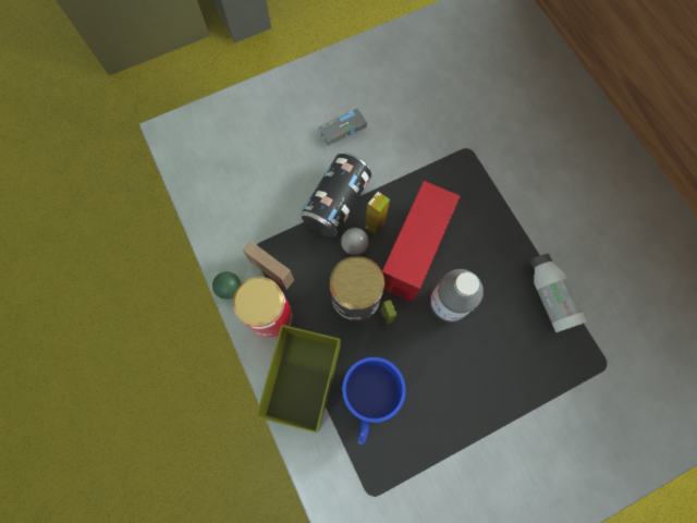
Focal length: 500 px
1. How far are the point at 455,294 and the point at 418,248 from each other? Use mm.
Approx. 84 mm.
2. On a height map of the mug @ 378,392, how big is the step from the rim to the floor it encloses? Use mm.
Approx. 79 mm.
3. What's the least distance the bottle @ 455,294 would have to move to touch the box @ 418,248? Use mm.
Approx. 23 mm.
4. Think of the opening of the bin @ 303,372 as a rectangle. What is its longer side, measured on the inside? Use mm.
Approx. 122 mm.
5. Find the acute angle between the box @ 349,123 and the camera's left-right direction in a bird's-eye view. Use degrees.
Approx. 29 deg.
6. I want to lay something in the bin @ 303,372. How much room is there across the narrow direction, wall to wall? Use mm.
Approx. 79 mm.
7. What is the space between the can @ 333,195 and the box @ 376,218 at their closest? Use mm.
Approx. 28 mm.
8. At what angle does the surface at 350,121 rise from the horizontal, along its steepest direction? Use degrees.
Approx. 0 deg.
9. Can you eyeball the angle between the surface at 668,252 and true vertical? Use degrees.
Approx. 90 deg.
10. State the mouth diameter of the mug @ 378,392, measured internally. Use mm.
Approx. 75 mm.
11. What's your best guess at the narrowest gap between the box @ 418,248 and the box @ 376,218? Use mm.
Approx. 33 mm.
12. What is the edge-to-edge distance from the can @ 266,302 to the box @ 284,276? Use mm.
Approx. 16 mm.
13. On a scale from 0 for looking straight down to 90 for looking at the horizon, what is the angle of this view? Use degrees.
Approx. 17 deg.
